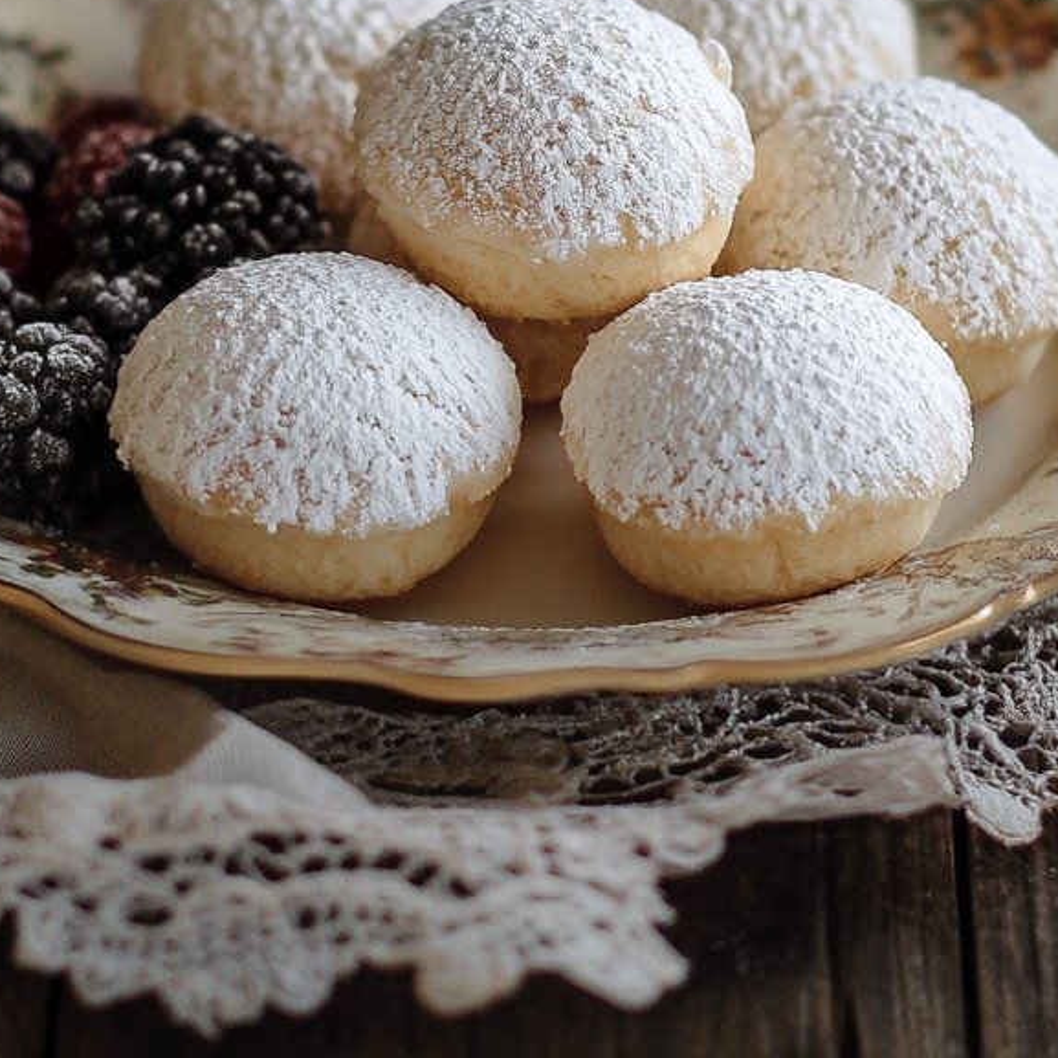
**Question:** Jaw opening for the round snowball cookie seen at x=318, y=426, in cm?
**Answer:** 4.4

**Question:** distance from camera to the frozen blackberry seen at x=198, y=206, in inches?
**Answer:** 16.3

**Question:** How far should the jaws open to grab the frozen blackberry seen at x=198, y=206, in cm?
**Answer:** 1.8

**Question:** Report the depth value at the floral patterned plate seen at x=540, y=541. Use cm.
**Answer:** 40.2

